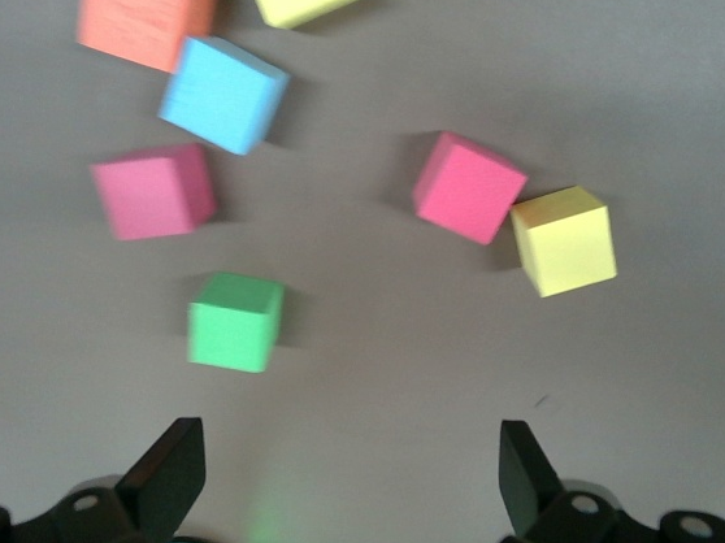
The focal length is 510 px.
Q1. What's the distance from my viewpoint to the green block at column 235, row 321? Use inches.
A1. 16.8 in

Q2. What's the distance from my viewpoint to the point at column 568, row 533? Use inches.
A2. 3.7 in

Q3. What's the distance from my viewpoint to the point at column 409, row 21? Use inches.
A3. 14.9 in

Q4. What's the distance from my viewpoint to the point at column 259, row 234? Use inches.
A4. 18.0 in

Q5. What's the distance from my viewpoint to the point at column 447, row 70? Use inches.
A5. 15.5 in

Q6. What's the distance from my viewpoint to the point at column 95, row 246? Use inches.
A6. 18.4 in

